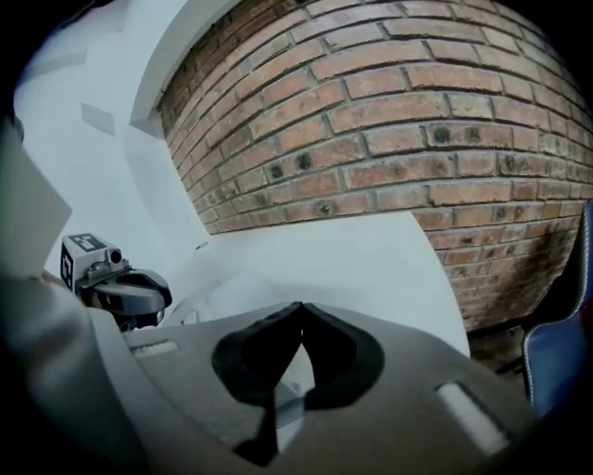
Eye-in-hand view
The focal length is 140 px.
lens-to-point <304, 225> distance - 37.5 centimeters
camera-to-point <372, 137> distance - 22.3 centimeters
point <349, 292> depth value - 17.0 centimeters
